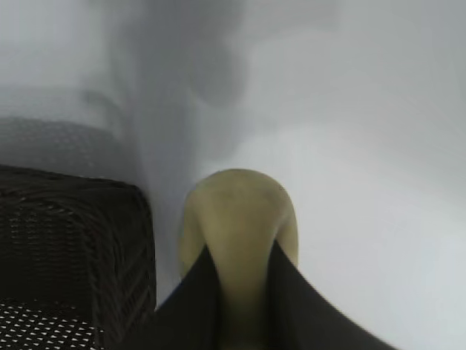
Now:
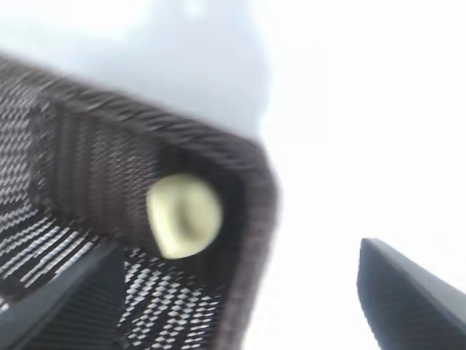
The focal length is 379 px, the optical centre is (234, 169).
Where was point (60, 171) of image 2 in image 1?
out of view
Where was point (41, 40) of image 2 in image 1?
out of view
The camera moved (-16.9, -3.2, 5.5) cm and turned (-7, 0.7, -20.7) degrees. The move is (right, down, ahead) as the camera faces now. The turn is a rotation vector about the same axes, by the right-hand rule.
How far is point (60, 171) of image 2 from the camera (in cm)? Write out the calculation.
Match in image 1: out of view, so can't triangulate
Depth by eye ≈ 33.5 cm
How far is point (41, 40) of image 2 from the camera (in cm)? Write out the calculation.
Match in image 1: out of view, so can't triangulate
Depth by eye ≈ 32.8 cm
